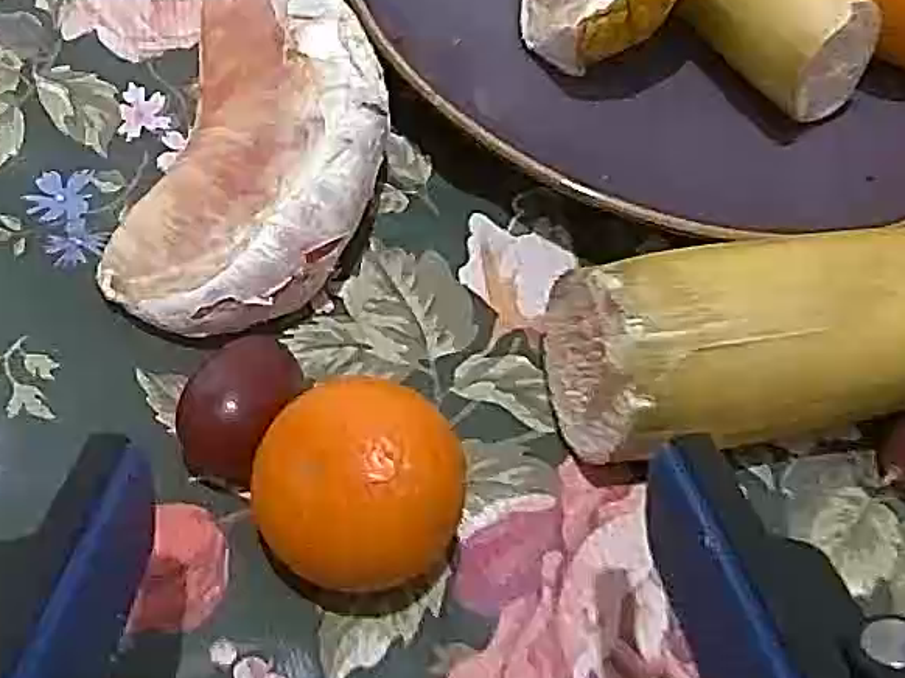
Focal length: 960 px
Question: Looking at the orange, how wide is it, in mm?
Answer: roughly 32 mm

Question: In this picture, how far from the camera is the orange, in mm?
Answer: roughly 133 mm

